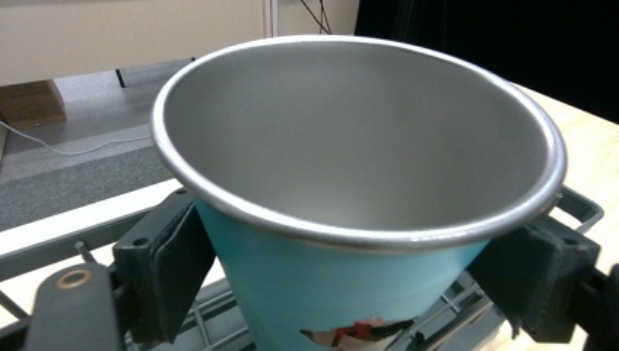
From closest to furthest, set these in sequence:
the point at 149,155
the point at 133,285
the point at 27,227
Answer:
the point at 133,285 → the point at 27,227 → the point at 149,155

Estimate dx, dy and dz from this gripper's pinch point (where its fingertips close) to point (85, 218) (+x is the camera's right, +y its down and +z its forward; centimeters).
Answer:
(-18.9, 2.7, 13.8)

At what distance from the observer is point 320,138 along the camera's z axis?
0.397ft

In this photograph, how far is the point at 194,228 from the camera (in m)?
0.083

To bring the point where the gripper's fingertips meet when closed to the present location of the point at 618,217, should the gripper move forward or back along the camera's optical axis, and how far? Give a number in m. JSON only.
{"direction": "forward", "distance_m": 0.163}

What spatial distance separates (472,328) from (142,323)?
0.598 ft

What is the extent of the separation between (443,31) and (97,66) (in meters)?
1.295

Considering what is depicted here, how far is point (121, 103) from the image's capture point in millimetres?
1661

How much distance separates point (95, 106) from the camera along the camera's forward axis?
64.21 inches

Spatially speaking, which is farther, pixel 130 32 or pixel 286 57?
pixel 130 32

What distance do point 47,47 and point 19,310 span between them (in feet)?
4.416

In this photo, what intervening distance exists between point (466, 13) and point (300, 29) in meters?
0.802

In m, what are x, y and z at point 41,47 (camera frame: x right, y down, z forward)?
(-0.913, -0.437, 1.071)

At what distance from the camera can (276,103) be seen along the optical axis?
10.3 cm

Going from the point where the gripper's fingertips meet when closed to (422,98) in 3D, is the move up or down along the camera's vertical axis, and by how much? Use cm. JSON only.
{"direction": "up", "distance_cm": 3.1}

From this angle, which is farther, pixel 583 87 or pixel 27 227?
pixel 583 87

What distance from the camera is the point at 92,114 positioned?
5.140 ft

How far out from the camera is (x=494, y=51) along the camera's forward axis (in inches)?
39.80

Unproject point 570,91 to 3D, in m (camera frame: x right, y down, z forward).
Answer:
(0.711, -0.230, 0.858)

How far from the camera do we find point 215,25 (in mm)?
1310

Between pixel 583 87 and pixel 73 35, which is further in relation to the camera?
pixel 73 35

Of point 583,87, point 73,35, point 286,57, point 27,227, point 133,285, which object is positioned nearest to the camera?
point 133,285

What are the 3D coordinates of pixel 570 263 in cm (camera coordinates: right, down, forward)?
(5.3, 1.8, 6.4)

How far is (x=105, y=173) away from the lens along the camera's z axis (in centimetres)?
125.0

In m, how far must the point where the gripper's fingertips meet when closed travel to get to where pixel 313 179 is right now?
0.020

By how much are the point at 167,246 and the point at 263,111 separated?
0.165 ft

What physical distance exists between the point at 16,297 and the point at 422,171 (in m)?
0.255
